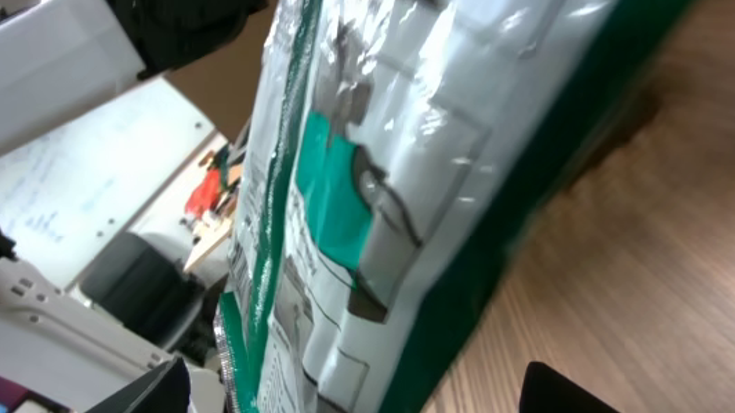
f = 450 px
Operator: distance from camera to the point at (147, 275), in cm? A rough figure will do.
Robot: 257 cm.
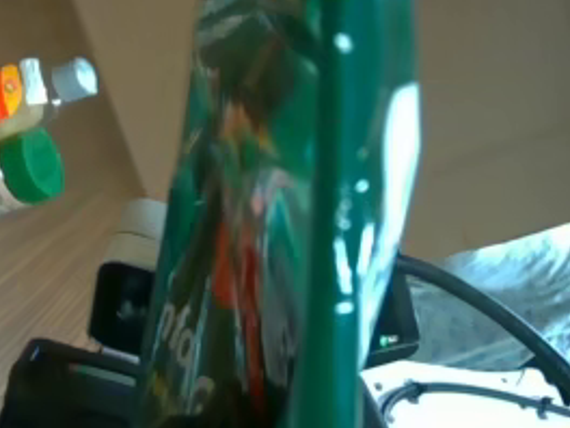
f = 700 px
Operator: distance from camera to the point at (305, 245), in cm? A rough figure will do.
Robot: 7 cm.
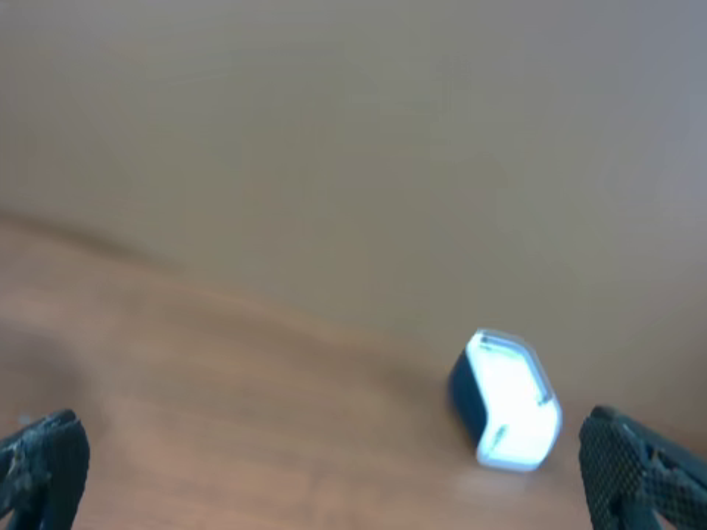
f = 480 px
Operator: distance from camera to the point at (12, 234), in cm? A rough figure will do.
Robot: 55 cm.
